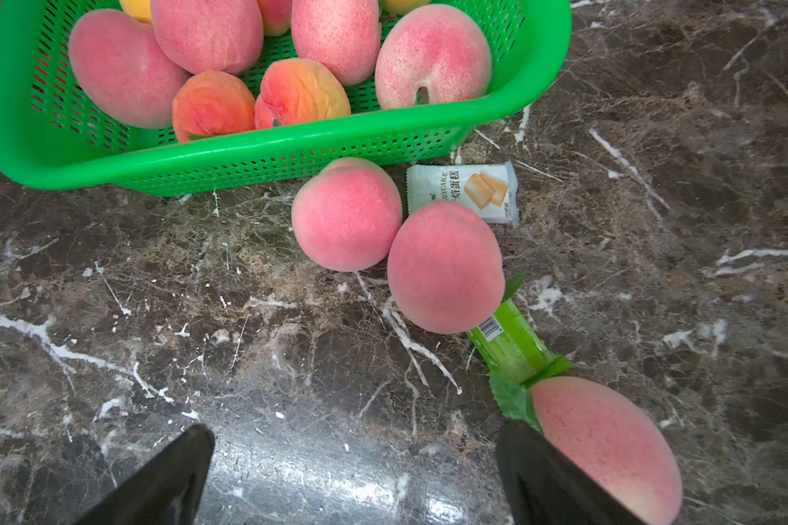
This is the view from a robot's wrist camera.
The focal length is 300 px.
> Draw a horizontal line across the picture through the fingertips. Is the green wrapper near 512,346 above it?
Yes
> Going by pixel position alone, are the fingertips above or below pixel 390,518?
Above
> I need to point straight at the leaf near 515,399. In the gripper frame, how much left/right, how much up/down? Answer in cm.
9.9 cm right, 6.8 cm down
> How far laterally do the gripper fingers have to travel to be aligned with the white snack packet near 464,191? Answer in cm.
8.4 cm right
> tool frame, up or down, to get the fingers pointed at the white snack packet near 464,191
Up
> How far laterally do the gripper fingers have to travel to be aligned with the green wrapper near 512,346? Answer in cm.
10.8 cm right
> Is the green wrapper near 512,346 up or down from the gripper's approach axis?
Down
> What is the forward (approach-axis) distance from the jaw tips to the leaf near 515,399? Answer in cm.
Roughly 7.4 cm
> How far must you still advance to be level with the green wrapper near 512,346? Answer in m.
Roughly 0.105 m
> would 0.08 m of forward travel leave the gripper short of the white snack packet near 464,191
Yes
